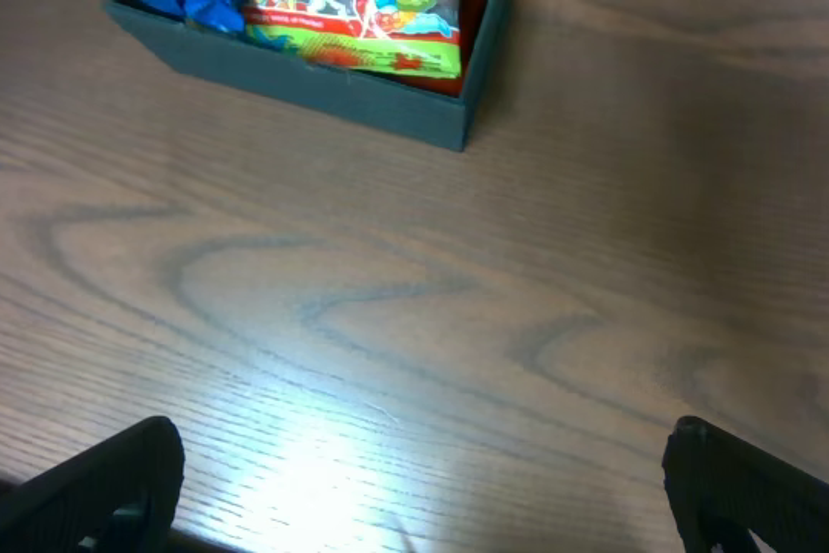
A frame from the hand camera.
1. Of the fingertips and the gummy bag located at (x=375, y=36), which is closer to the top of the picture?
The gummy bag located at (x=375, y=36) is nearer the top of the picture than the fingertips.
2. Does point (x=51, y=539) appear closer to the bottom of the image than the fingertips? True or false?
True.
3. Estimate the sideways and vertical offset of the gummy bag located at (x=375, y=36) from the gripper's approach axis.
Move the gripper 0.023 m left and 0.076 m up.
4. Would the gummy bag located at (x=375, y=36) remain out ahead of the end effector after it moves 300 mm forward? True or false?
False
